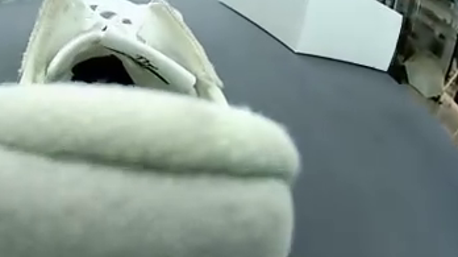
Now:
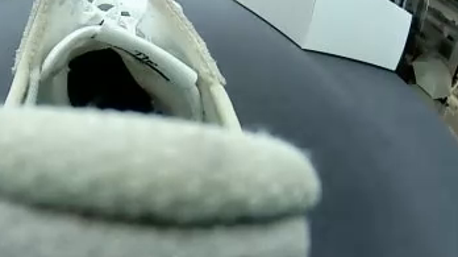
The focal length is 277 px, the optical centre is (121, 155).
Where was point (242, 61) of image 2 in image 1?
[237, 66]
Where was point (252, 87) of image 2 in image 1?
[246, 91]
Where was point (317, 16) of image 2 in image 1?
[309, 20]
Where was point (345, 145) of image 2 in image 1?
[339, 145]
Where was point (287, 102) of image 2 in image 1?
[282, 104]
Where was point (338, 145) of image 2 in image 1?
[333, 145]
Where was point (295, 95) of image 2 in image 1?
[289, 98]
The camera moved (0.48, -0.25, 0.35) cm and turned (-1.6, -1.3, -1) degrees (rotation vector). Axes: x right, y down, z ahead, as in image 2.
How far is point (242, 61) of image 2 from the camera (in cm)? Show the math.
In image 1: (237, 66)
Lens distortion: too large to triangulate
Estimated depth ≈ 30.0 cm
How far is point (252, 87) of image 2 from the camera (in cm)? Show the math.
In image 1: (246, 91)
Lens distortion: too large to triangulate
Estimated depth ≈ 25.5 cm
